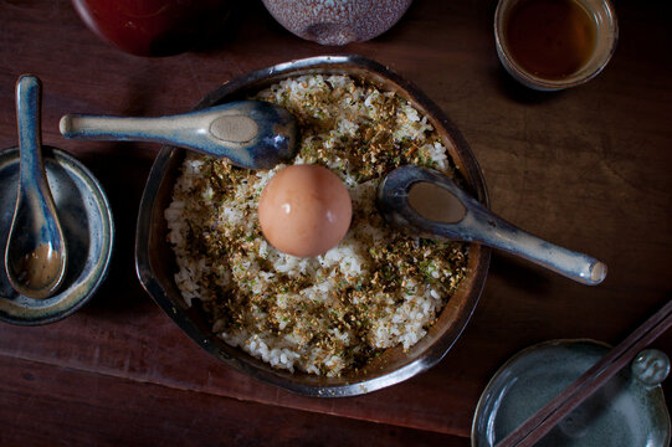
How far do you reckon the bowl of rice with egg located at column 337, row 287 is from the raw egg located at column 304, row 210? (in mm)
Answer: Roughly 61 mm.
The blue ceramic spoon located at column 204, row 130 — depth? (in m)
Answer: Roughly 0.374 m from the viewpoint.
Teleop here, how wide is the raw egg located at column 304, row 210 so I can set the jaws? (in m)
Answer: 0.045 m wide.
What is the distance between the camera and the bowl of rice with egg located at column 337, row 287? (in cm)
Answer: The depth is 40.1 cm.
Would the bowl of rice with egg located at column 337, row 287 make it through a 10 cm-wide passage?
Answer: Nope.
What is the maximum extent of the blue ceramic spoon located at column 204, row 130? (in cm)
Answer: Roughly 11.9 cm at its longest.
